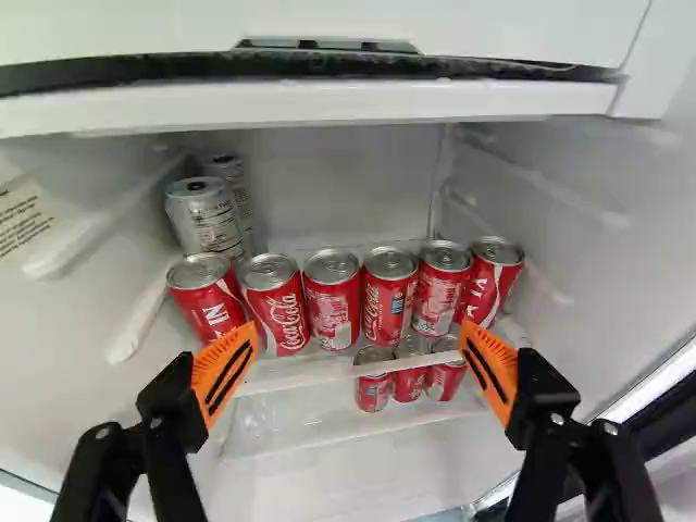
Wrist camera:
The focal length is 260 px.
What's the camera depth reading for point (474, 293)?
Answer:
11.0 inches
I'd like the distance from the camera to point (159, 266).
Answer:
10.0 inches
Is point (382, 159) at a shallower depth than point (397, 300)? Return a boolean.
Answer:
false
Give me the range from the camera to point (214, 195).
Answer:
10.0 inches
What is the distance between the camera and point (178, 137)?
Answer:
12.2 inches
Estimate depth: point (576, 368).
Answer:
9.8 inches
